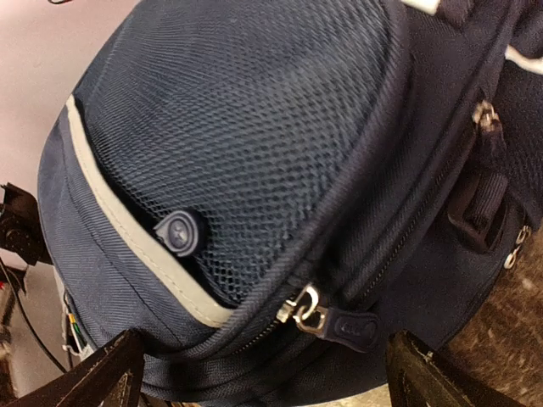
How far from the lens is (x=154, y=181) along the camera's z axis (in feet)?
0.292

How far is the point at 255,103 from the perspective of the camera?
7.7cm

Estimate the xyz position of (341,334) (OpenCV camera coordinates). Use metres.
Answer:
(0.021, 0.036, 0.072)

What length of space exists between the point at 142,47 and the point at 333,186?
0.121m

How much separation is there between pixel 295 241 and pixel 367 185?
2.2 centimetres

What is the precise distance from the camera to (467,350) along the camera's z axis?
0.448 feet

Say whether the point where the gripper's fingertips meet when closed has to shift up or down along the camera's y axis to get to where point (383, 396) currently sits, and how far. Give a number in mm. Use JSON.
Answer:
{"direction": "down", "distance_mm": 74}

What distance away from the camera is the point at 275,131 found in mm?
72

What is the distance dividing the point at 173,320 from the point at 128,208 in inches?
1.58

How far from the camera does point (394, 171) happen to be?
7.1 cm

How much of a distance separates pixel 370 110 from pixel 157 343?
0.308 feet

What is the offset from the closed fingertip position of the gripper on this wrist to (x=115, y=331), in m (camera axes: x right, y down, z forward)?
(-0.057, -0.003, 0.001)

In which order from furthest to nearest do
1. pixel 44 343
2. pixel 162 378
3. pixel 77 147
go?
pixel 44 343 → pixel 77 147 → pixel 162 378

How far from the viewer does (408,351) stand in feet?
0.258

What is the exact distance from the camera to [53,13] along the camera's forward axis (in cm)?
34.2

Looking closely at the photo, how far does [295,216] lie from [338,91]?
3.2 cm

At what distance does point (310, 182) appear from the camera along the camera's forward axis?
0.219ft

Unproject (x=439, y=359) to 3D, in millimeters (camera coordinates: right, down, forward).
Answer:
(52, 46, 67)

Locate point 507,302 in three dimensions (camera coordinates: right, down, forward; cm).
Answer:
(15.6, 6.3, 13.3)

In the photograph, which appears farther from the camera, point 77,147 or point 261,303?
point 77,147

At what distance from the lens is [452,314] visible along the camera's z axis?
0.392ft

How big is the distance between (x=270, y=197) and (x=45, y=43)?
56.6 cm

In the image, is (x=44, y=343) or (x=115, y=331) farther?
(x=44, y=343)

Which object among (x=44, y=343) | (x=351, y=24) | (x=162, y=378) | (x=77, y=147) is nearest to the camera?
(x=351, y=24)

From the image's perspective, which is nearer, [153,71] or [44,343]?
[153,71]

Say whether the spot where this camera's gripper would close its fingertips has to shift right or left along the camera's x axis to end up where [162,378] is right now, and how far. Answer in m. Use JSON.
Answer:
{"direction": "left", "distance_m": 0.038}

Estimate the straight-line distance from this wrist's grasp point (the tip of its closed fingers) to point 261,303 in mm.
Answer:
37
